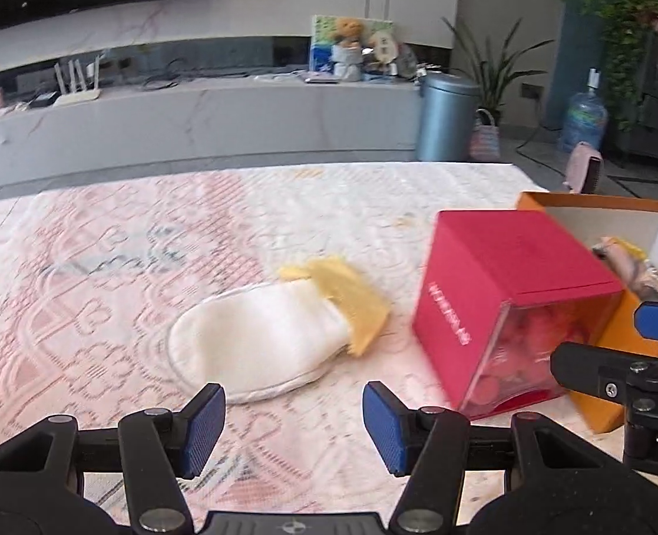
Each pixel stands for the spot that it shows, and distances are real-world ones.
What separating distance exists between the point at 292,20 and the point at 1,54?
135.6cm

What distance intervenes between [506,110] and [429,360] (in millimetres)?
2422

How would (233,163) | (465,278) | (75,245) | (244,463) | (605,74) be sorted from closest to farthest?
(244,463) → (465,278) → (75,245) → (233,163) → (605,74)

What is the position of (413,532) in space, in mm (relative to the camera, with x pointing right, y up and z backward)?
(13, -39, -56)

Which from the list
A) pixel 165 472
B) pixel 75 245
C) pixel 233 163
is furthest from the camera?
pixel 233 163

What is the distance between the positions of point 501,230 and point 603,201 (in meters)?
0.222

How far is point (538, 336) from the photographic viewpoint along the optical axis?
0.942ft

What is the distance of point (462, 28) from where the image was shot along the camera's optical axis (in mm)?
1975

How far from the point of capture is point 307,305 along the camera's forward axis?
37.8 centimetres

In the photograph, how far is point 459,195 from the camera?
655mm

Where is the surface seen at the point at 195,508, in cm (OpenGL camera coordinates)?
(-8.2, -15.2, -23.9)

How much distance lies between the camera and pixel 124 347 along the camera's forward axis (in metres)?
0.345

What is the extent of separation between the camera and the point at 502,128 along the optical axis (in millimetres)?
2372

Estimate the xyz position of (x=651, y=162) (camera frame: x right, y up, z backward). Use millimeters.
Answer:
(2356, 780, -2495)

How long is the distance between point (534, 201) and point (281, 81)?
5.283 ft

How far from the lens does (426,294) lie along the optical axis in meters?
0.367

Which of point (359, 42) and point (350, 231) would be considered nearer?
point (350, 231)

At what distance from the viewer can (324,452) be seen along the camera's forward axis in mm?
287

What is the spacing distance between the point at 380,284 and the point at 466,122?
157.5cm

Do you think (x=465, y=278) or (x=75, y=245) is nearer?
(x=465, y=278)

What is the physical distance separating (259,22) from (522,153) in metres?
1.532

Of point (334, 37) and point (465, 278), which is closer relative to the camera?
point (465, 278)

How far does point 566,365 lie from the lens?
0.166 metres
